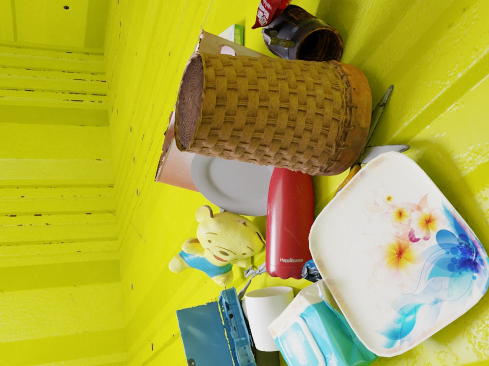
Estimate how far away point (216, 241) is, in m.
0.914
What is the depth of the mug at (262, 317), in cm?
81.6
